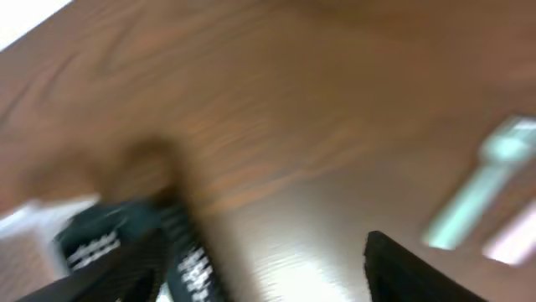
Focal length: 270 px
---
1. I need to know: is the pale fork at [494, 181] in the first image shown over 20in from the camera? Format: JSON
{"value": false}
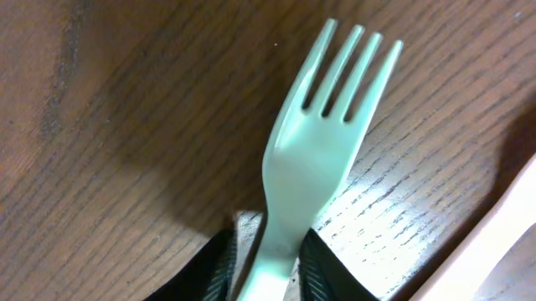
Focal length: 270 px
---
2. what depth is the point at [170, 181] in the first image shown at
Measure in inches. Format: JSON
{"value_in": 14.0}
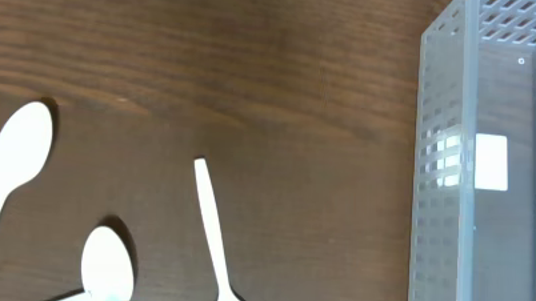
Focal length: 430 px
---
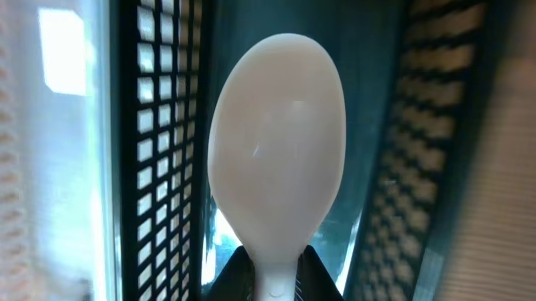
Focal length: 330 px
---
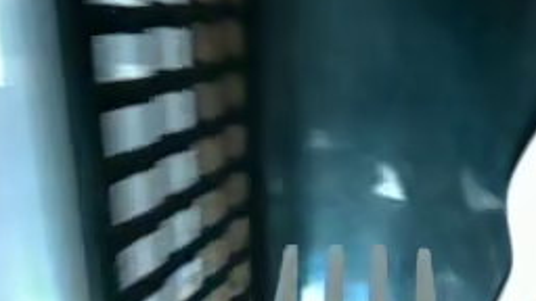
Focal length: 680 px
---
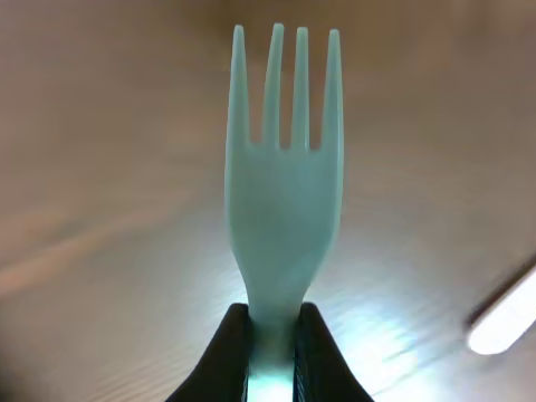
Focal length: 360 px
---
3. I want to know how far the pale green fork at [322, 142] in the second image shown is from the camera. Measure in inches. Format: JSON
{"value_in": 3.0}
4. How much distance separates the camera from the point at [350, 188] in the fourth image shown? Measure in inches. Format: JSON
{"value_in": 7.7}
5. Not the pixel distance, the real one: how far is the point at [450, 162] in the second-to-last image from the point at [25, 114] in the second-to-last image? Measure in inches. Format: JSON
{"value_in": 4.8}
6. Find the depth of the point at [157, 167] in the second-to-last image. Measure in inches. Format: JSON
{"value_in": 5.2}
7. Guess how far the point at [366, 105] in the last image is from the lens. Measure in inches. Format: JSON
{"value_in": 7.3}
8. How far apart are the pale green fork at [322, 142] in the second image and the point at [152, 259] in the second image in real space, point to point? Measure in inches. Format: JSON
{"value_in": 3.1}
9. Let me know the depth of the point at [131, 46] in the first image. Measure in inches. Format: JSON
{"value_in": 14.0}
